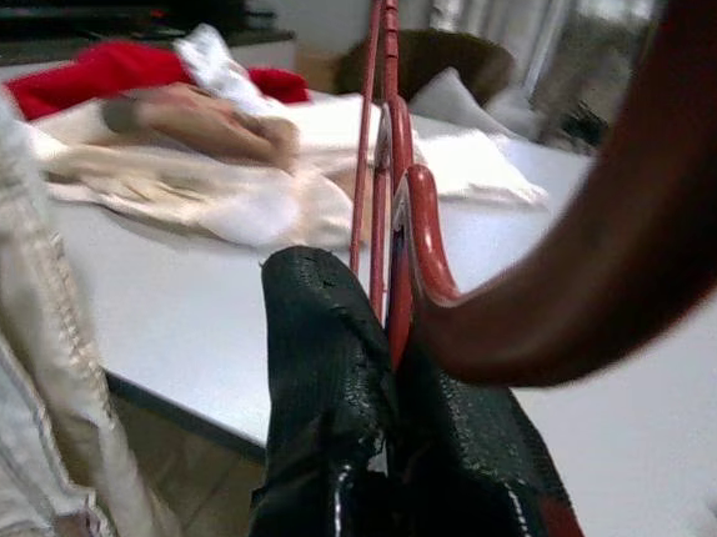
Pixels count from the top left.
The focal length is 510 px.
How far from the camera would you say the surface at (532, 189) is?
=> 578 millimetres
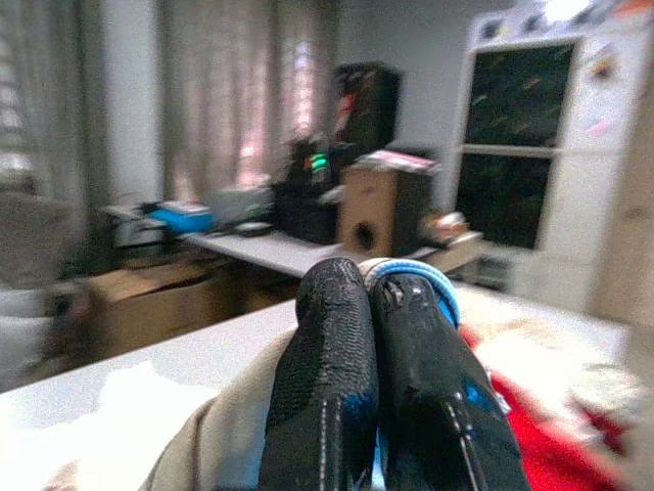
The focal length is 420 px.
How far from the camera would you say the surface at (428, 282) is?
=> 88 millimetres
